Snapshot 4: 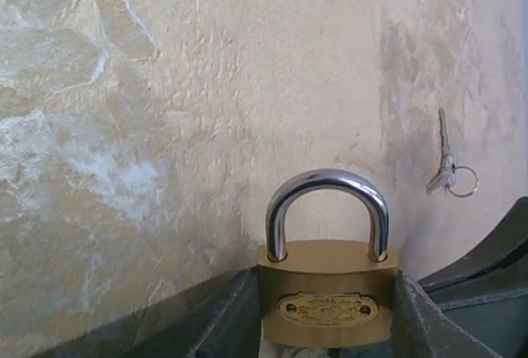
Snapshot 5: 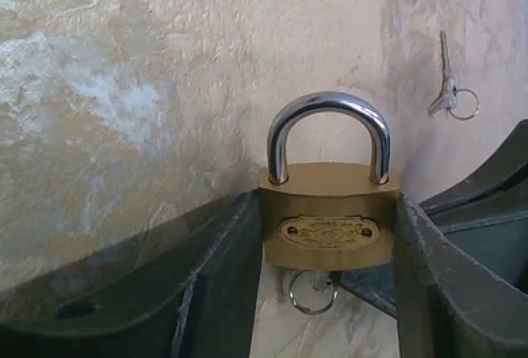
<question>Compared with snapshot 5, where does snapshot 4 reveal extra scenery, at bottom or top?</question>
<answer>top</answer>
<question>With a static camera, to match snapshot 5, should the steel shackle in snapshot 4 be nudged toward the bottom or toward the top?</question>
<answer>toward the top</answer>
